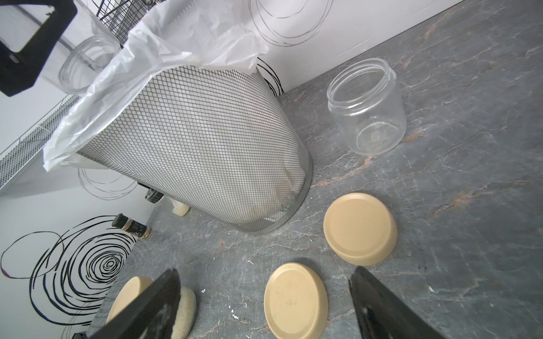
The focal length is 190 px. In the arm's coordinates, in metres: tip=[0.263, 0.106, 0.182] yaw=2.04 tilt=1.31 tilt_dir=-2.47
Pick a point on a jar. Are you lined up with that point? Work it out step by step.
Jar: pixel (364, 98)
Where the gripper would land if lowered vertically: (368, 326)
Offset right in the picture ≈ 0.090 m (as if seen from straight overhead; perspective puts the point's pixel left of the landing spot)
Offset up in the picture ≈ 0.181 m
Picture right, in the arm's axes = (cos(yaw), sin(yaw)) = (cos(2.04), sin(2.04)) = (-0.452, 0.892)
Picture up, in the arm's axes = (-sin(yaw), cos(yaw)) = (-0.892, -0.452)
Move = offset right × picture right + offset up × picture up = 0.090 × (-0.452, 0.892) + 0.181 × (-0.892, -0.452) = (-0.202, -0.002) m
New position = tip + move = (0.263, 0.106) + (-0.202, -0.002) = (0.061, 0.104) m
Length of the move = √((-0.202)² + (-0.002)²) = 0.202 m
Lined up (within 0.02 m)? 0.202 ≥ 0.02, so no
